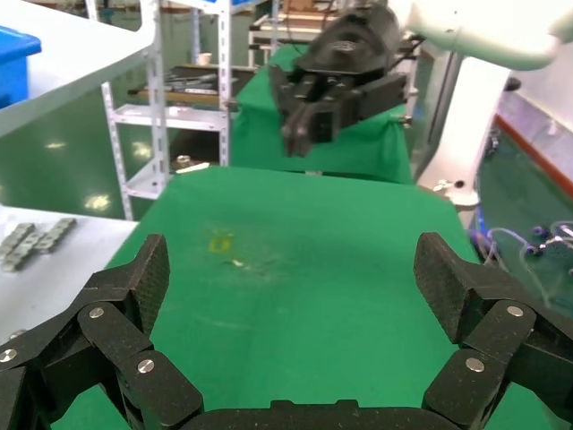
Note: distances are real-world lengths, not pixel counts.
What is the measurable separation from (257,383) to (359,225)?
38.8cm

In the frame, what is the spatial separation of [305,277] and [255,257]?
3.66 inches

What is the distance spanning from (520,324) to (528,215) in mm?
2818

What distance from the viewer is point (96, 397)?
423 millimetres

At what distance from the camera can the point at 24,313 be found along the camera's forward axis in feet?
2.16

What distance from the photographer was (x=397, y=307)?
0.57 metres

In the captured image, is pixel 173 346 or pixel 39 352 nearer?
pixel 39 352

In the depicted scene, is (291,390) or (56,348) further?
(291,390)

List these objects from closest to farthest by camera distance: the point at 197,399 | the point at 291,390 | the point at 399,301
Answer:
1. the point at 197,399
2. the point at 291,390
3. the point at 399,301

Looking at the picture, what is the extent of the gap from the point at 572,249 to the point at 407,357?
2.15 meters

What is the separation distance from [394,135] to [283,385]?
1.02 metres

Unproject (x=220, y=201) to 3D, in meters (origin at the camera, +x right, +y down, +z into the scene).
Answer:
(-0.138, -0.029, 0.802)

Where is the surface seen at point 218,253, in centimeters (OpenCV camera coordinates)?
(-11.7, 6.6, 65.6)

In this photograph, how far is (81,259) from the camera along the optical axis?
0.78 meters

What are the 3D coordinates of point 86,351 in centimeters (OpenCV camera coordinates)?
(-5.2, 3.5, 9.6)

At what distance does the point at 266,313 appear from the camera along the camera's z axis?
0.55m

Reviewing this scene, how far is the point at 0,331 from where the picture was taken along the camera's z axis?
2.038 feet

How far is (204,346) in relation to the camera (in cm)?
49.2

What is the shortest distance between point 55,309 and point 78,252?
0.16 m

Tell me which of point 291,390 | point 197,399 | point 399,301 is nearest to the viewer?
point 197,399

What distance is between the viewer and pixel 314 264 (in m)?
0.65

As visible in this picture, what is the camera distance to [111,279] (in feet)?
0.40
